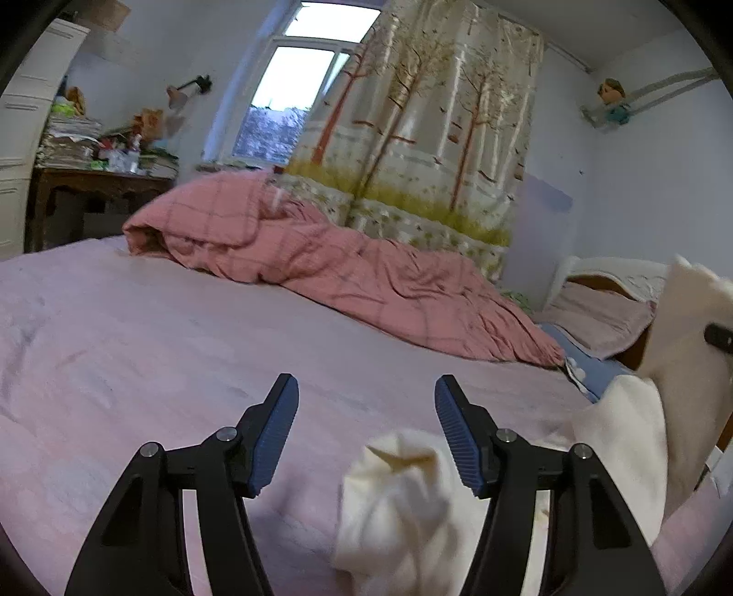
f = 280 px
How far does the bed near x=138, y=330 lie from the point of view of this shot? Measure in mm.
=> around 313mm
Is the point at x=547, y=481 or the point at x=160, y=403 the nearer one?
=> the point at x=547, y=481
Depth reading at the point at x=164, y=136? Measure in mm.
=> around 1156mm
How far from the camera would you say the point at x=555, y=394 is? Measure in mm.
=> around 554mm
Estimate the camera's range to the point at x=465, y=172. Measure in mm.
=> around 1225mm
How far is it from the point at x=465, y=172 over to the bed near x=138, y=330? Measure in mm.
=> around 1418mm
